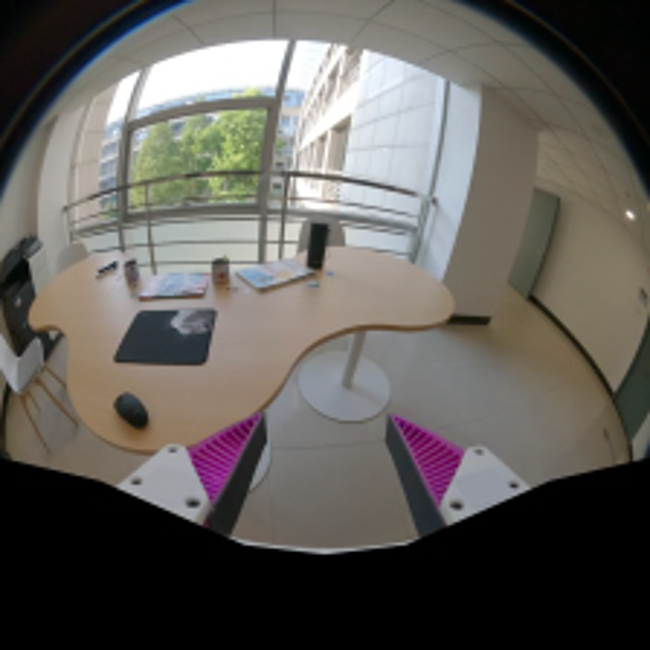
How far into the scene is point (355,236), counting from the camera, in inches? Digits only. 95.6
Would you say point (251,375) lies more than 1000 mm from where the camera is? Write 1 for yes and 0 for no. 0
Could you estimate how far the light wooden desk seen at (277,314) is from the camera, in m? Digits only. 0.795
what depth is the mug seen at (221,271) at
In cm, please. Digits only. 87.9
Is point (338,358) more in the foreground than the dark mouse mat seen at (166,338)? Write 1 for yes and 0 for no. 0
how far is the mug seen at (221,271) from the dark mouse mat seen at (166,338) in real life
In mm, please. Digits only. 354
